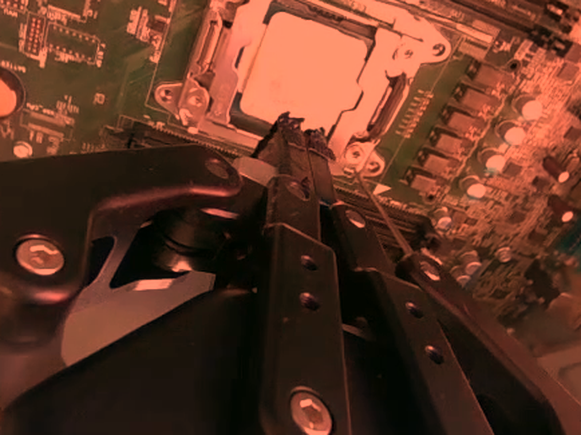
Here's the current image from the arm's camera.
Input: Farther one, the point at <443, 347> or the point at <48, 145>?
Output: point at <48, 145>
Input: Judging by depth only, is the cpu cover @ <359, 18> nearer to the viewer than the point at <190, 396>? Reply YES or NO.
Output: NO.
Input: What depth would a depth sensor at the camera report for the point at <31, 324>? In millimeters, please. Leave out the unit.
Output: 66
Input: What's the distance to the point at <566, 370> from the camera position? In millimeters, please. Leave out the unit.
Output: 228
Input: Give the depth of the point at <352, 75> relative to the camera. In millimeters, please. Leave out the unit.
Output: 203
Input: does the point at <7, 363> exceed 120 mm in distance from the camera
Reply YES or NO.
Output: NO.
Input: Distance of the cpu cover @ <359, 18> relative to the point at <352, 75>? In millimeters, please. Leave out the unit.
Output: 21
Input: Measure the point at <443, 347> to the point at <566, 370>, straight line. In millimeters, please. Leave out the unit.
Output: 170
